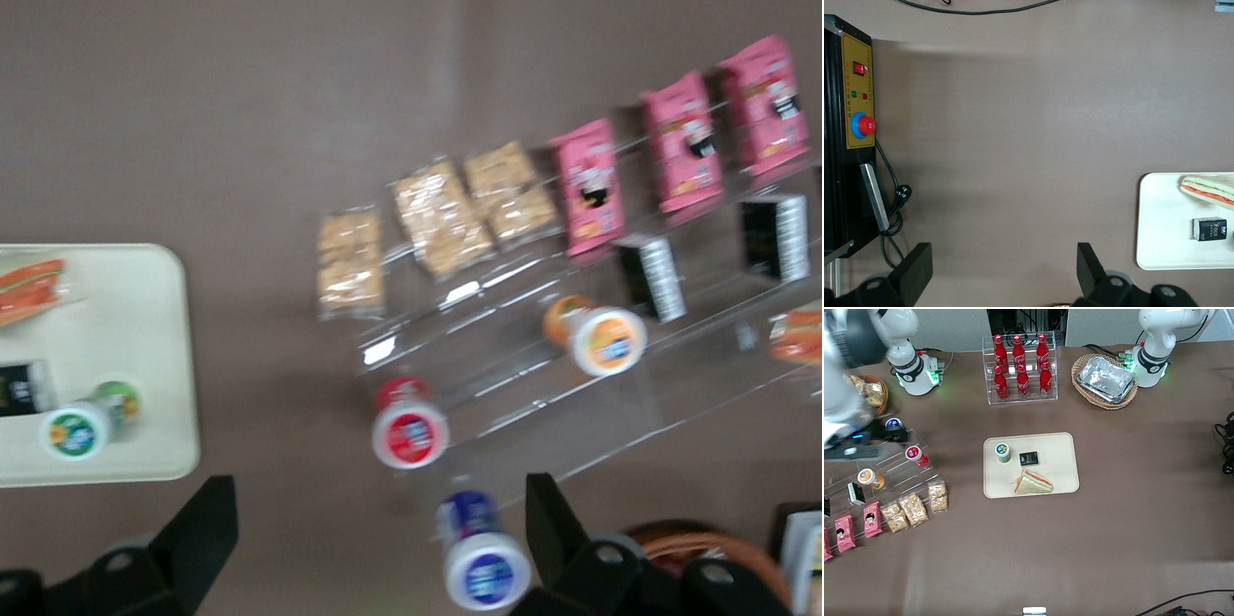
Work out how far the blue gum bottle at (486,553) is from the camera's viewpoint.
35.9 centimetres.
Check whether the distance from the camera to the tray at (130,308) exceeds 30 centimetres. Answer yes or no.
Yes.
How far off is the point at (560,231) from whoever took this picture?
53.2 centimetres.
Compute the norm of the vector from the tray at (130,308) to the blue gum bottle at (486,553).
43.3 centimetres.
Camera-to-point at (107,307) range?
52.4 centimetres.
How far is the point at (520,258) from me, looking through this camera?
55.2 centimetres.
